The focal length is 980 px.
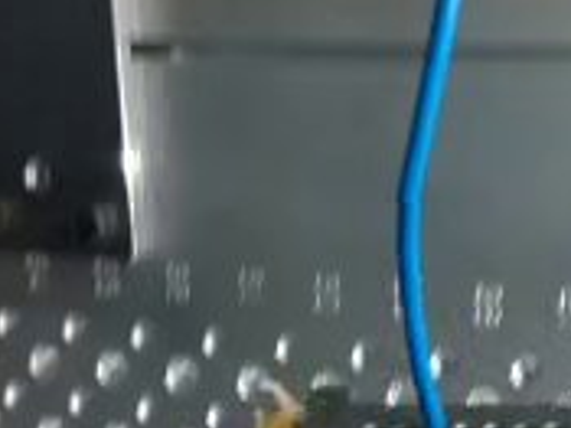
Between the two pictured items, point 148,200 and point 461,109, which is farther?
point 148,200

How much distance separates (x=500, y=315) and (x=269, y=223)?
0.198 ft

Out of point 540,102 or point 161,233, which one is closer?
point 540,102

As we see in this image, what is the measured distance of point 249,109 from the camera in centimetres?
23.9

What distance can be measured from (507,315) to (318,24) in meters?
0.079

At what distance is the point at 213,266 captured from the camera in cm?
25.0

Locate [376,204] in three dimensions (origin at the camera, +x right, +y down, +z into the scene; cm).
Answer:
(2.1, -0.2, 23.0)

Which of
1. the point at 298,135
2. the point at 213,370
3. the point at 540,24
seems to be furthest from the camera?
the point at 213,370

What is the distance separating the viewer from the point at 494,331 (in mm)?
224

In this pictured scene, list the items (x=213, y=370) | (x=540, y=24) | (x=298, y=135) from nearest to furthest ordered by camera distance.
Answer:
(x=540, y=24), (x=298, y=135), (x=213, y=370)

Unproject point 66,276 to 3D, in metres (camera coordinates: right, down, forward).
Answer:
(-0.056, 0.017, 0.267)

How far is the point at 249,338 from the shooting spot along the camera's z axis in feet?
0.820

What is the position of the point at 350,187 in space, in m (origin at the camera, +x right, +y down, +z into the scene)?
(0.015, -0.006, 0.232)

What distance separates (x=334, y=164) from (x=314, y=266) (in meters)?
0.025

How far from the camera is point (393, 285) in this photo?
0.232 m

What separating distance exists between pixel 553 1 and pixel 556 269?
0.058 m

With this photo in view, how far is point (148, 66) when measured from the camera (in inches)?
9.72

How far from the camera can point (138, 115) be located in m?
0.250

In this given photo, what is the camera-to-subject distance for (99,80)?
24.8cm

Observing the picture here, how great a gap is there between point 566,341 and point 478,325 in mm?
21

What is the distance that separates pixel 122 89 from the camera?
0.246m

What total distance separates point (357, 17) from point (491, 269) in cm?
6.4

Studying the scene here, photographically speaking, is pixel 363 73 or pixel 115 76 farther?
pixel 115 76
